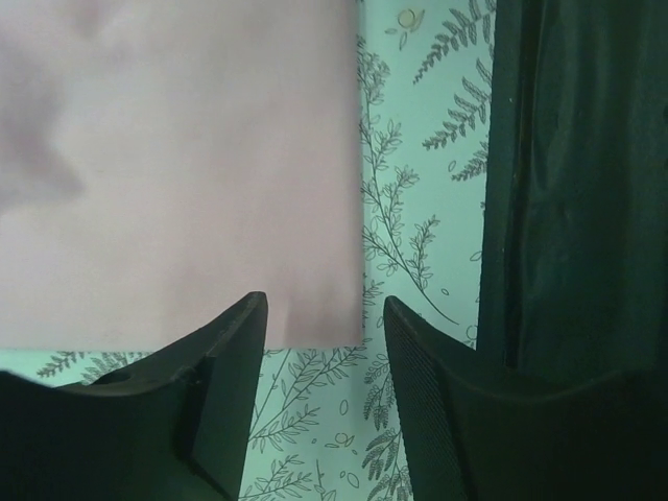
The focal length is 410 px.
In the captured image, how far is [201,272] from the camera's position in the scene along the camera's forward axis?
0.20 meters

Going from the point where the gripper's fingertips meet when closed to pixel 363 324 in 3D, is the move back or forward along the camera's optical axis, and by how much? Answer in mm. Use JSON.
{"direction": "forward", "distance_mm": 48}

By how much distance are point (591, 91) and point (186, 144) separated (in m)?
0.18

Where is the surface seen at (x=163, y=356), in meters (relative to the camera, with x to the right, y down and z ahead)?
(-0.035, 0.022, 0.087)

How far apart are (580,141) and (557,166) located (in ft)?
0.05

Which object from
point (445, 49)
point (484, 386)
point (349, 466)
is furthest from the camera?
point (349, 466)

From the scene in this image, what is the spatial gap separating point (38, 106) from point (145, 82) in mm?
48

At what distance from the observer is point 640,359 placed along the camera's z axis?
0.19m

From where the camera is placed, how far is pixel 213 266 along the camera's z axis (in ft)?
0.66

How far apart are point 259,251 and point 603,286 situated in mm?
161

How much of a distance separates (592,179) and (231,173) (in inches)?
6.49

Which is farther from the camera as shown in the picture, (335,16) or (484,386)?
(335,16)

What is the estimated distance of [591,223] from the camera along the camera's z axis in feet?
0.60

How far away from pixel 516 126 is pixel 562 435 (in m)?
0.17

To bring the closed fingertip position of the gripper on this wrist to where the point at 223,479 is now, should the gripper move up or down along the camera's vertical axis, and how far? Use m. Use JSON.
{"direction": "down", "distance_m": 0.033}

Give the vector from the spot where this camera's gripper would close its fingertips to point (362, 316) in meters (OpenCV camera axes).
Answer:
(0.019, 0.012, 0.047)

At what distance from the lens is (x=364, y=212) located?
19.1 centimetres

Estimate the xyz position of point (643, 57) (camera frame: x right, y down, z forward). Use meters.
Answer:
(0.136, -0.084, 0.174)

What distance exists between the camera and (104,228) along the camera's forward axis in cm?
20.3

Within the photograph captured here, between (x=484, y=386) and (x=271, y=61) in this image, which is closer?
(x=484, y=386)

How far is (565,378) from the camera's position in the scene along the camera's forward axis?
19.3 cm

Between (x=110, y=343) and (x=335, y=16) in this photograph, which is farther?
(x=110, y=343)

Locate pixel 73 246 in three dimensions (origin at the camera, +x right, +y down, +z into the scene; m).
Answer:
(-0.128, -0.004, 0.205)

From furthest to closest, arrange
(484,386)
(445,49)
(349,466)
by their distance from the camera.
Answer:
1. (349,466)
2. (445,49)
3. (484,386)

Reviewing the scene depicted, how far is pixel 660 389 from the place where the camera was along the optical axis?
1.27 inches

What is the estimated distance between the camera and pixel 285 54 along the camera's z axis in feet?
0.61

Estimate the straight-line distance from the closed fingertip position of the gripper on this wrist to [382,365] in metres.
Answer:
0.07
